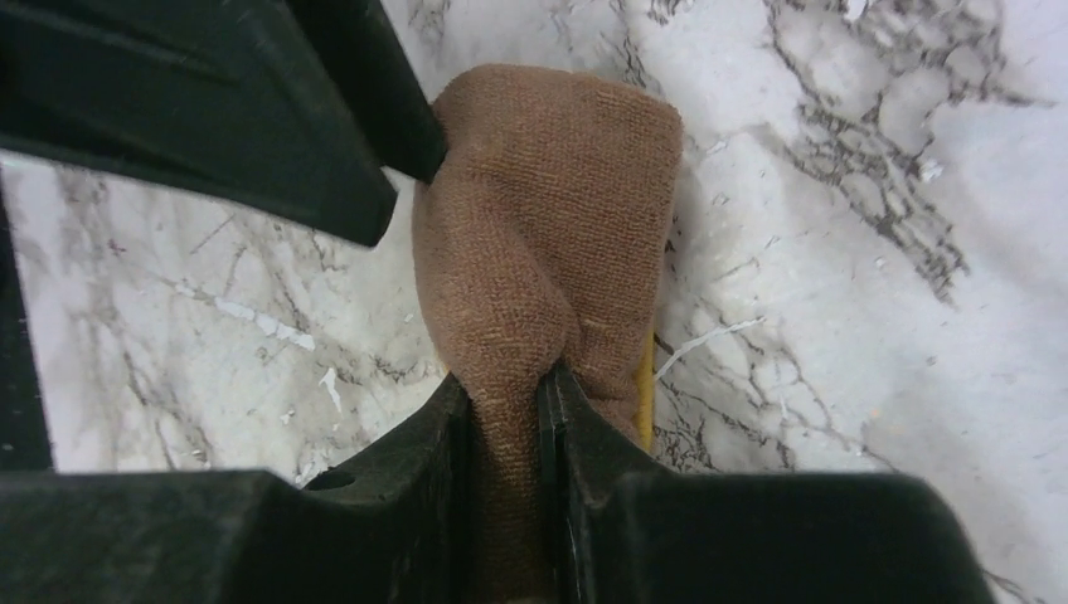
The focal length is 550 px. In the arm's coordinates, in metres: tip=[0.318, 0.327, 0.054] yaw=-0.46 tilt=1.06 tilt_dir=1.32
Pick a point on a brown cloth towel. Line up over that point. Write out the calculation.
Brown cloth towel: pixel (543, 214)
Going straight down, the gripper lands at: (556, 375)
Gap right in the picture ~ 0.016 m (as if seen from straight overhead; perspective puts the point's pixel left of the landing spot)
Gap up in the picture ~ 0.036 m
Picture right, in the arm's axes = (cos(yaw), sin(yaw)) = (cos(-0.46), sin(-0.46)) = (0.896, -0.444)
Picture up, in the arm's axes = (-sin(yaw), cos(yaw)) = (0.444, 0.896)
Move = gap right * picture right + gap up * picture up = 0.016 * (0.896, -0.444) + 0.036 * (0.444, 0.896) = (0.030, 0.025) m
New position = tip + move = (0.318, 0.327) + (0.030, 0.025) = (0.348, 0.352) m
Length of the move = sqrt(0.030**2 + 0.025**2) = 0.039 m
Lined up before the move (within 0.02 m)? 0.039 >= 0.02, so no
